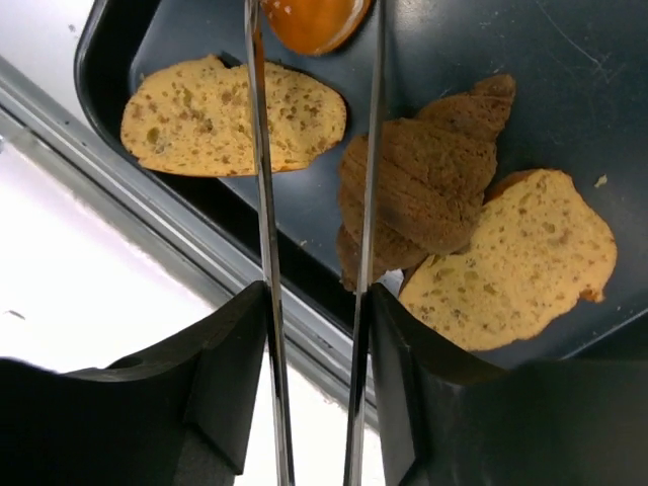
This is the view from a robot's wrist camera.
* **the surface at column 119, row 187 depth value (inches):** 10.3
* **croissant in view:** Y.
